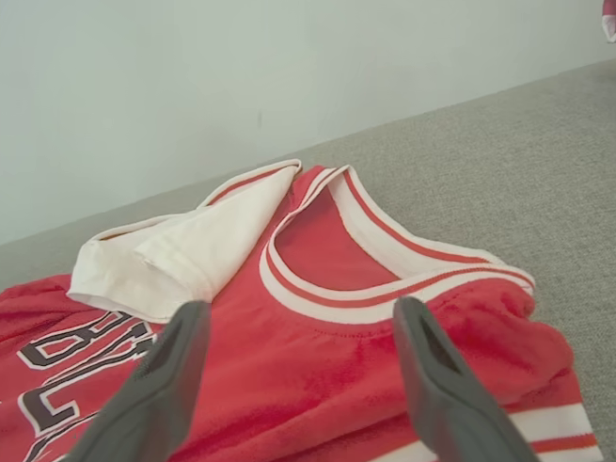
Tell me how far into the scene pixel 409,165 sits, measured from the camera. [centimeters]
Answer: 31.6 centimeters.
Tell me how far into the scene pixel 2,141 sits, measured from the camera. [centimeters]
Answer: 64.5 centimeters.
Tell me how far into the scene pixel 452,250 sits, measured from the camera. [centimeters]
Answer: 19.3 centimeters.
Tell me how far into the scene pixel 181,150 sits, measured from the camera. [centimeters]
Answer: 63.5 centimeters.
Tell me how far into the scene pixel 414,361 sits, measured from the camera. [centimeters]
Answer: 8.8 centimeters.
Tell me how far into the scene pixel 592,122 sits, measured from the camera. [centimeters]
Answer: 29.2 centimeters.
